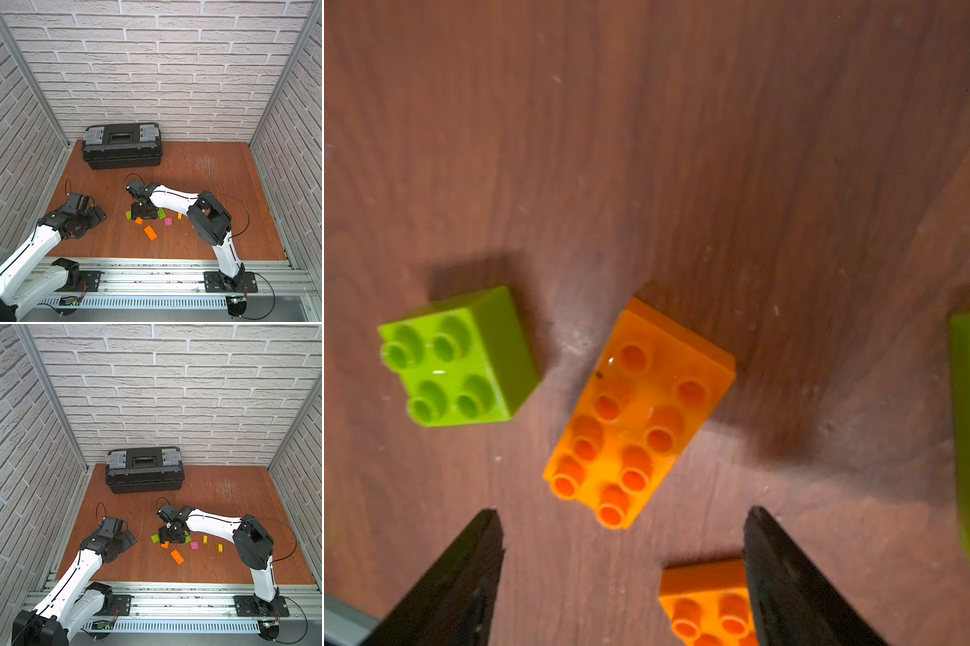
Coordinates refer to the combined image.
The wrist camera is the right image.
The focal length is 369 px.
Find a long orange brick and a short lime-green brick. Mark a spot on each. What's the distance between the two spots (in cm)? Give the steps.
Long orange brick: at (641, 415), depth ≈ 9.9 cm
Short lime-green brick: at (458, 357), depth ≈ 9.5 cm
Difference across the image ≈ 5.0 cm
Depth difference = 9.9 - 9.5 = 0.4 cm
Distance = sqrt(difference across the image^2 + depth difference^2) = sqrt(5.0^2 + 0.4^2) = 5.0 cm
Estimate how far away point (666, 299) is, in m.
0.098
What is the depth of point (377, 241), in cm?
12.0
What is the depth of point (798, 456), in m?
0.102
